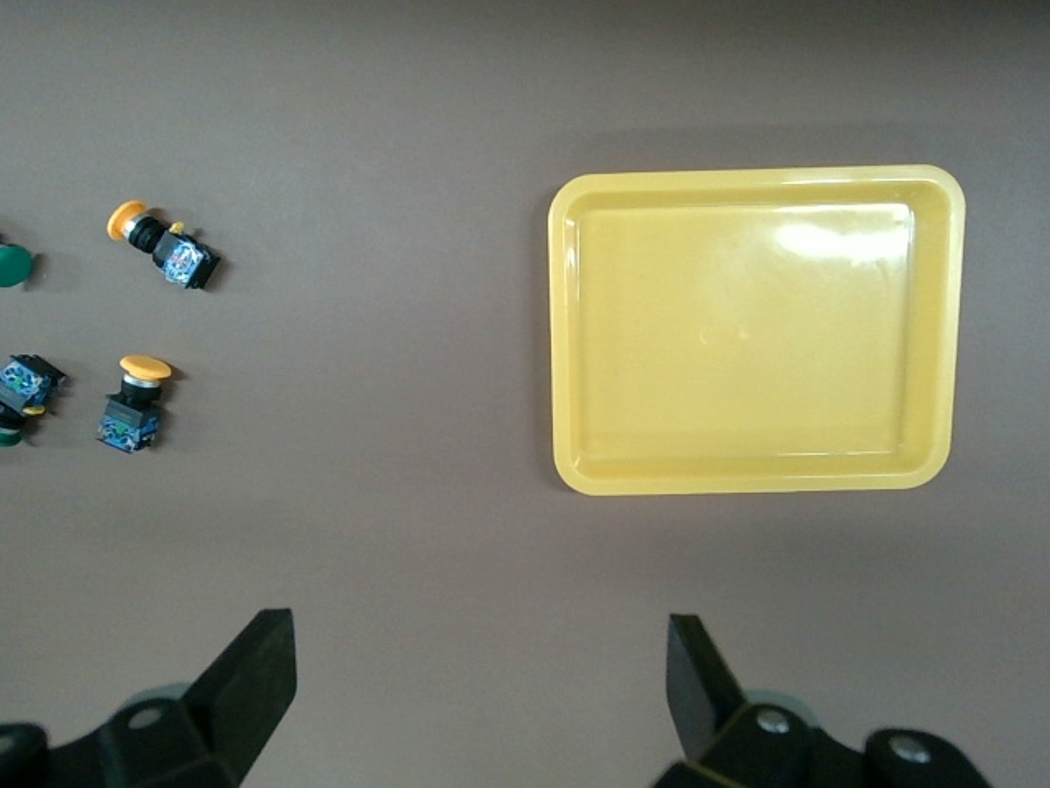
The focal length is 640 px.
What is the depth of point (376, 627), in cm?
59.2
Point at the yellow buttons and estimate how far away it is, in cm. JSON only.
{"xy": [133, 403], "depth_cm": 54.4}
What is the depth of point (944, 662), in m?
0.584
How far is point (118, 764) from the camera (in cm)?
9.5
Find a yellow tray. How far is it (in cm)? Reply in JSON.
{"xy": [755, 329], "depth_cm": 54.8}
